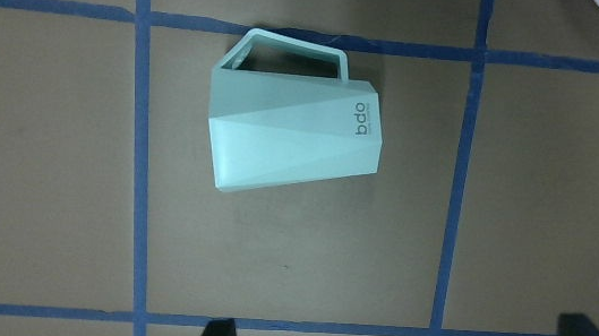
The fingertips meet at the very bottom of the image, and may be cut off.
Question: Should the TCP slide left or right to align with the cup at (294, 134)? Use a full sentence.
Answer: Relative to my fingers, the cup at (294, 134) is on my left.

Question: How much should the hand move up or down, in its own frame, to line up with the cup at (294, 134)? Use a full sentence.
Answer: In the end effector's frame, the vertical correction needed to align with the cup at (294, 134) is 0.043 metres up.

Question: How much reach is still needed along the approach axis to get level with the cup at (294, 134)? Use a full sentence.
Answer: The approach-axis offset between the TCP and the cup at (294, 134) is 0.166 metres.

